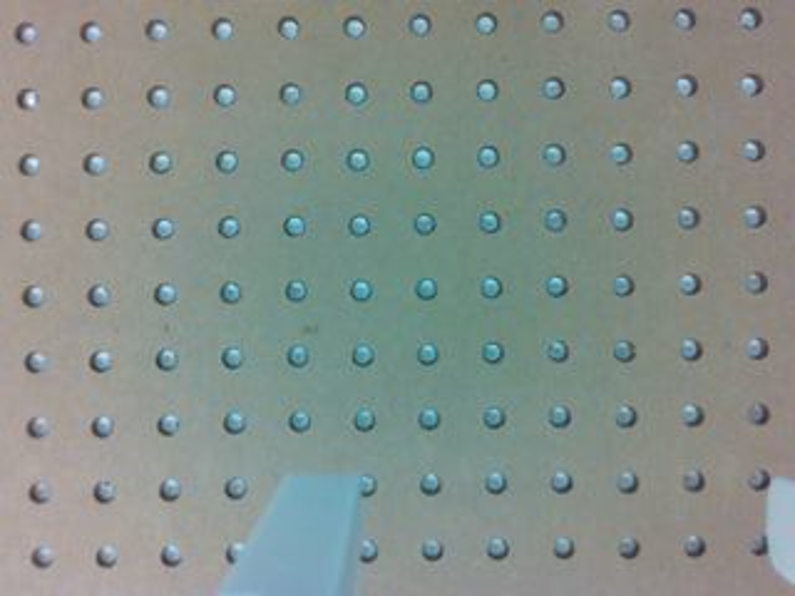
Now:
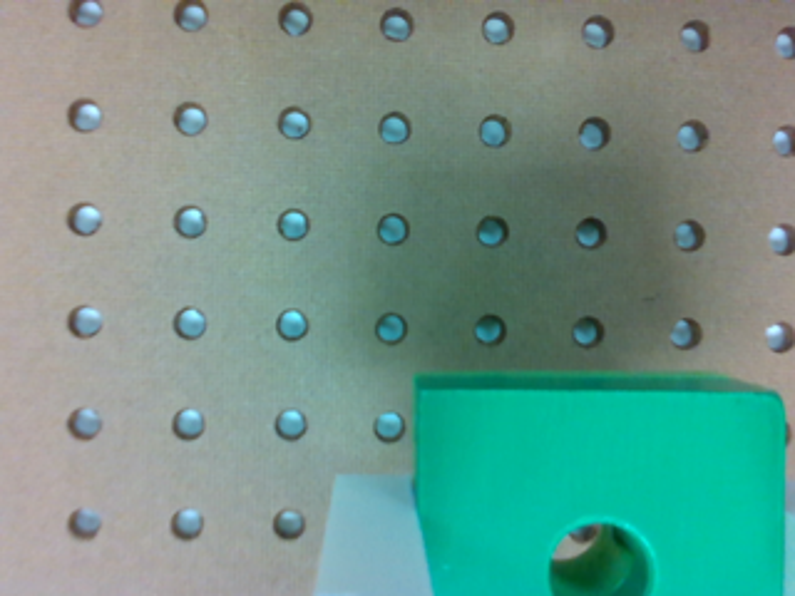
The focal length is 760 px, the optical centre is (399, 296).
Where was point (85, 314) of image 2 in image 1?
out of view
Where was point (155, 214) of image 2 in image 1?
out of view
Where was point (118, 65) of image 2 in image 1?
[715, 516]
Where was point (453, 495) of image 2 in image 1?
out of view
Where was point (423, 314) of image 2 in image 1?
out of view
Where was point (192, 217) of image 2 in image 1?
out of view
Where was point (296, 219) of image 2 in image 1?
out of view
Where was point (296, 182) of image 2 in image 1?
out of view
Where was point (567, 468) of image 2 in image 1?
out of view
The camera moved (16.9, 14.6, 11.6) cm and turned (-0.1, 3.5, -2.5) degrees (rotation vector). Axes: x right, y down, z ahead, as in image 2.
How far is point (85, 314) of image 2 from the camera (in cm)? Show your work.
Same point in image 1: out of view, so can't triangulate
Depth by eye ≈ 19.0 cm
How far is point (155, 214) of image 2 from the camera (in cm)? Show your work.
Same point in image 1: out of view, so can't triangulate
Depth by eye ≈ 18.9 cm
